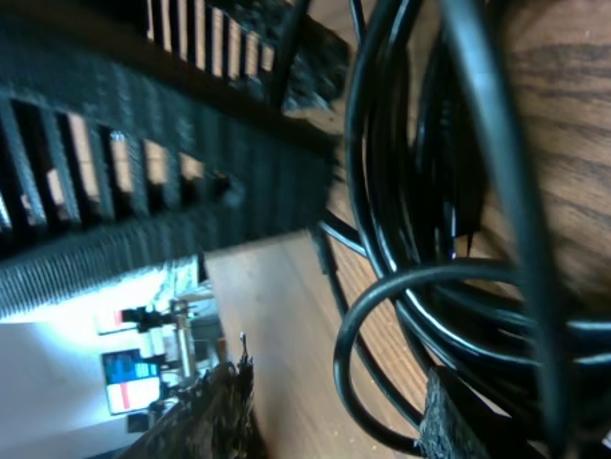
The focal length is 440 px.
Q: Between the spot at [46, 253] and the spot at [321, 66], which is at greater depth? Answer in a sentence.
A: It's the spot at [321, 66].
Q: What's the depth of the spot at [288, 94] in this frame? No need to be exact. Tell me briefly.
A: Around 12 centimeters.
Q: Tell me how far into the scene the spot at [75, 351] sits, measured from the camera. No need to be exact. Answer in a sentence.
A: It's about 233 centimeters away.
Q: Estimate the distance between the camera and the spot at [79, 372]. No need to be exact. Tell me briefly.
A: Maybe 233 centimeters.
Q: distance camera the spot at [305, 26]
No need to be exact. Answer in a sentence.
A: The camera is 11 centimeters from the spot at [305, 26].
